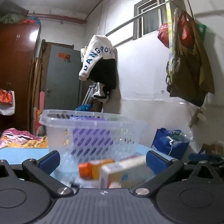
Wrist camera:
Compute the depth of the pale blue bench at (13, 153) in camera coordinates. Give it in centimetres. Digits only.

30.1

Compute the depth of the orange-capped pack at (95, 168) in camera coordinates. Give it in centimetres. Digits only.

25.1

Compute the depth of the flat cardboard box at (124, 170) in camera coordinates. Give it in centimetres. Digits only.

20.8

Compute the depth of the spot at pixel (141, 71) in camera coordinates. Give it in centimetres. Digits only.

124.7

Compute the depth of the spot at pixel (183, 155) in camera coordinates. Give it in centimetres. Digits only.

78.7

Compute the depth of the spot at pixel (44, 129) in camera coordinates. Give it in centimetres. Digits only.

243.1

